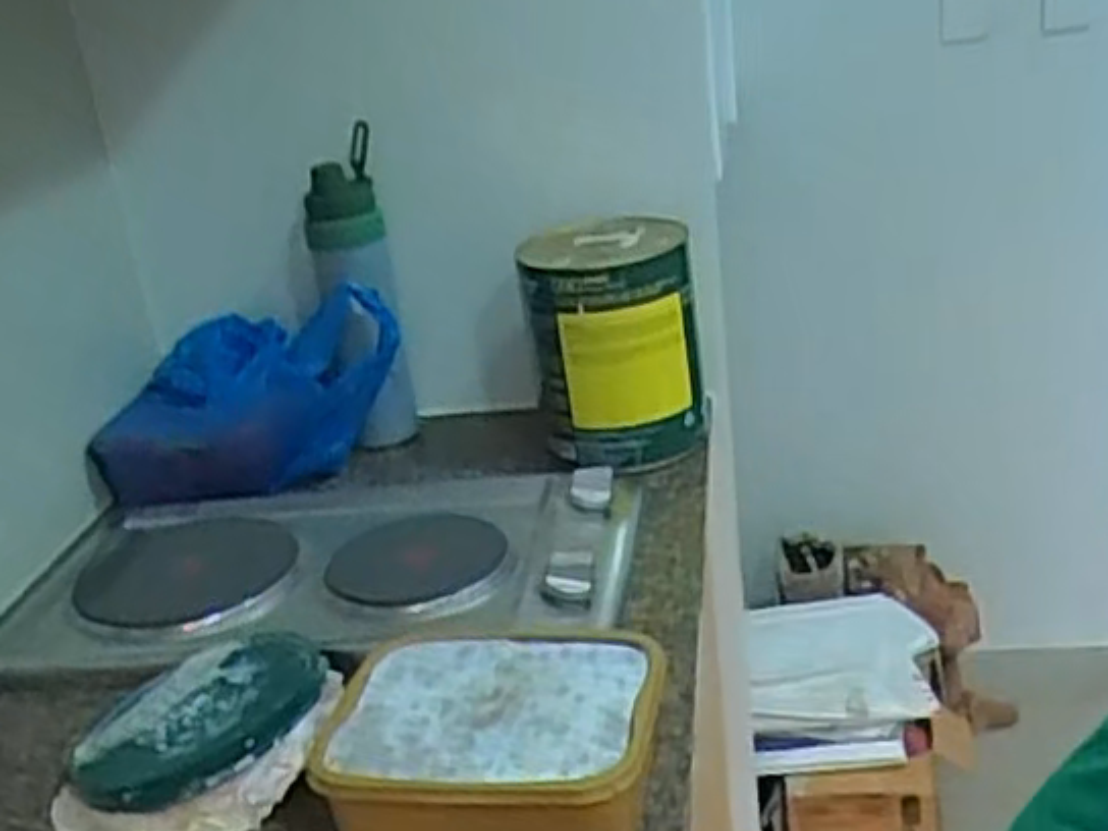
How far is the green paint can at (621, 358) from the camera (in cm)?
125.8
